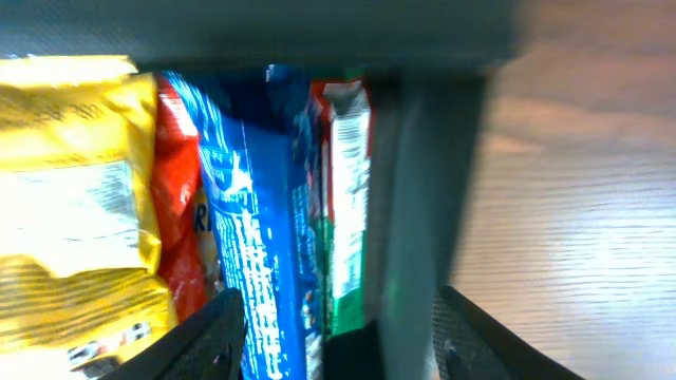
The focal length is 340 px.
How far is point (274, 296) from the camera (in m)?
0.14
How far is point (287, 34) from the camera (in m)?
0.14
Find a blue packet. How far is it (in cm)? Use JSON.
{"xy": [259, 156], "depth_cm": 11.6}
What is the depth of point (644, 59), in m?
0.16
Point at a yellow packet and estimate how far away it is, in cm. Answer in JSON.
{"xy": [78, 100], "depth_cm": 9.9}
